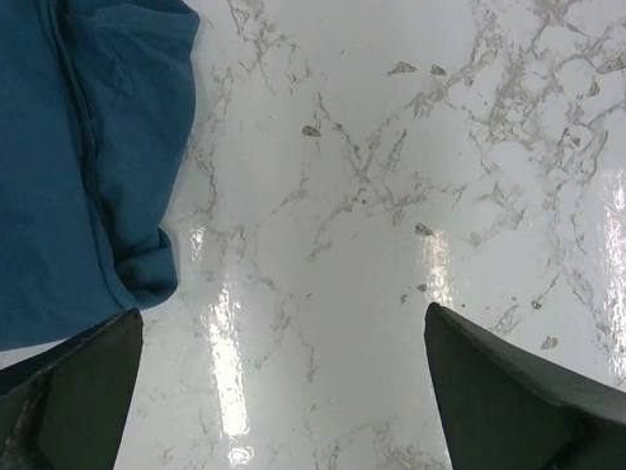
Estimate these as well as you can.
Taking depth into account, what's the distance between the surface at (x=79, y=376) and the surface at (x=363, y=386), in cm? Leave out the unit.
21.7
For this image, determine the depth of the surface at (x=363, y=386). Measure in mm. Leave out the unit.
293
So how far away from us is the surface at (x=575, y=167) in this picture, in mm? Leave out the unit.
298
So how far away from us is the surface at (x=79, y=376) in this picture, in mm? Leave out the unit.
100
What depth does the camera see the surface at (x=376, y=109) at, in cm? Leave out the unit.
28.6
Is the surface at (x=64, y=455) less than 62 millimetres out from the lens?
no
